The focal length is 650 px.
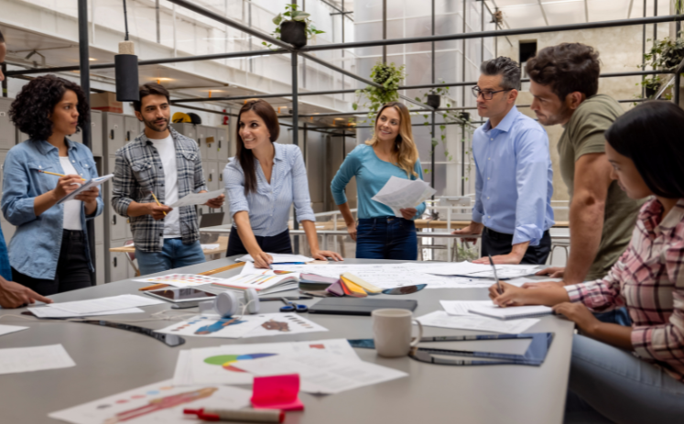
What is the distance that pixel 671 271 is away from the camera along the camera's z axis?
1.54 meters

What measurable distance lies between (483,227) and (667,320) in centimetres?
181

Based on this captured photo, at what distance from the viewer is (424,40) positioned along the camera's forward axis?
4134 mm

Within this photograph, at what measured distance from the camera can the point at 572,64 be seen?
2.38 metres

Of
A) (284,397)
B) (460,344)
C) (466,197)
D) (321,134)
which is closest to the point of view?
(284,397)

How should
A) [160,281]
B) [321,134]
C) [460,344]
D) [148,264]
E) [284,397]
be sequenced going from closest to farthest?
[284,397] → [460,344] → [160,281] → [148,264] → [321,134]

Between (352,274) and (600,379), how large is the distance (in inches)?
40.7

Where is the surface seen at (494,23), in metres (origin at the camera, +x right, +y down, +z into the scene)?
(3.15, -3.92, 14.00)

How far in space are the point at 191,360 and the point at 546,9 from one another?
13898 mm

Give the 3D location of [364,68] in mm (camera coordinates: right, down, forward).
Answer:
(386, -2487, 11472)

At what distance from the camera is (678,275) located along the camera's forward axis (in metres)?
1.51

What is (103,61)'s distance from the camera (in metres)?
7.73

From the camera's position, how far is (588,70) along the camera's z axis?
239 cm

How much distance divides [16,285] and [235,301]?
2.27 ft

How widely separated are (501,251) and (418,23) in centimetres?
855

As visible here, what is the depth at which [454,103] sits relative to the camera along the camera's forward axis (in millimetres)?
10587

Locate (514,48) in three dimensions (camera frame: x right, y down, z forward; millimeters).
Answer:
(4024, -3818, 15781)

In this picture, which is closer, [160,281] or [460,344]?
[460,344]

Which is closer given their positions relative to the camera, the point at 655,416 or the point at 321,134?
the point at 655,416

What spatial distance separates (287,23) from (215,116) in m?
9.35

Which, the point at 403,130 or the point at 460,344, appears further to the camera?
the point at 403,130

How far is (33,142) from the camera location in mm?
2671

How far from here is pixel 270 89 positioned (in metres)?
11.3
